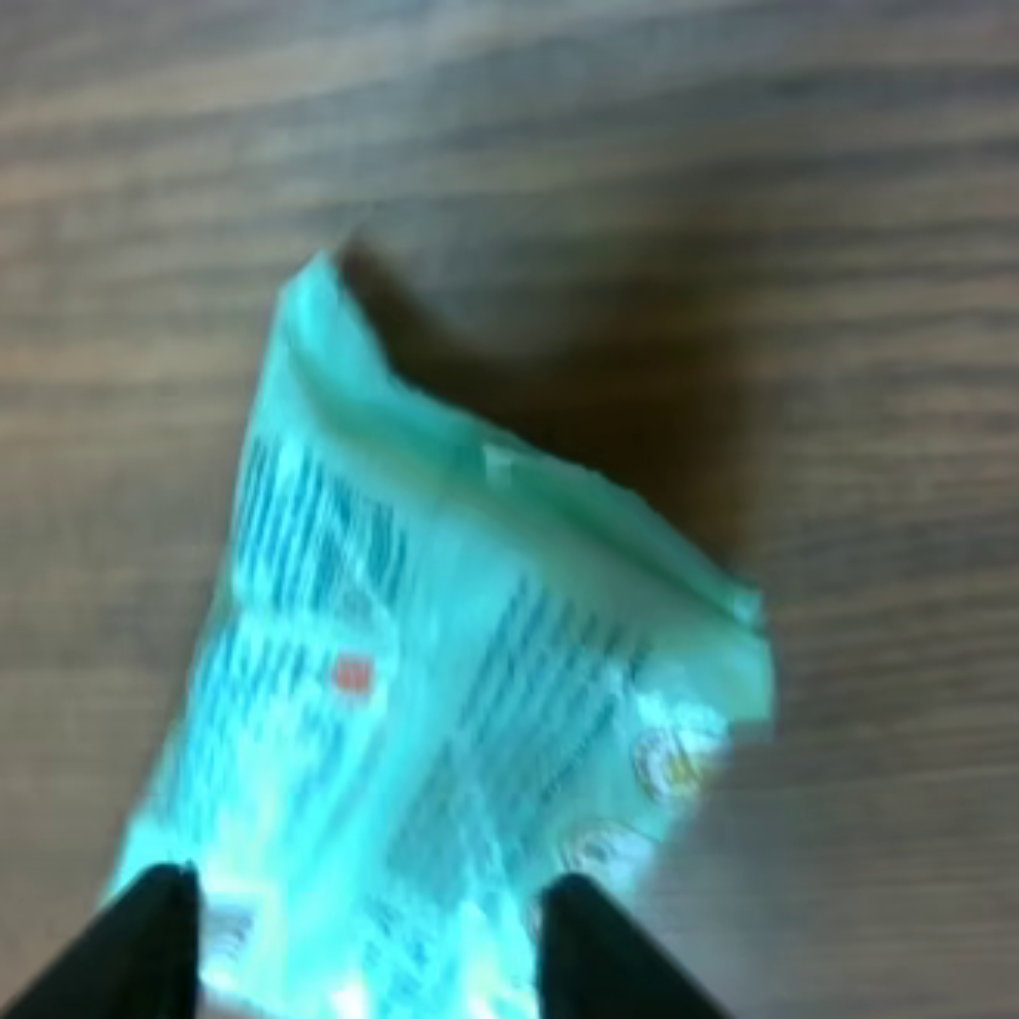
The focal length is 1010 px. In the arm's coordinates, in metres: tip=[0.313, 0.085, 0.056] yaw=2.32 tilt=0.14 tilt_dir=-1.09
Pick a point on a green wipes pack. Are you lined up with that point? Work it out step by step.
Green wipes pack: at (481, 676)
Where the gripper would land: (414, 734)
Offset right in the image ~ 0.008 m
Offset up in the image ~ 0.009 m
Image right, in the arm's axes = (cos(yaw), sin(yaw)) = (cos(2.32), sin(2.32)) = (-0.681, 0.732)
Image up, in the arm's axes = (-sin(yaw), cos(yaw)) = (-0.732, -0.681)
Move = offset right * image right + offset up * image up = 0.008 * (-0.681, 0.732) + 0.009 * (-0.732, -0.681) = (-0.012, 0.000) m
Goal = tip + move = (0.313, 0.085) + (-0.012, 0.000) = (0.301, 0.085) m
Length of the move = sqrt((-0.012)**2 + 0.000**2) = 0.012 m
Lined up (within 0.02 m)? 0.012 < 0.02, so yes
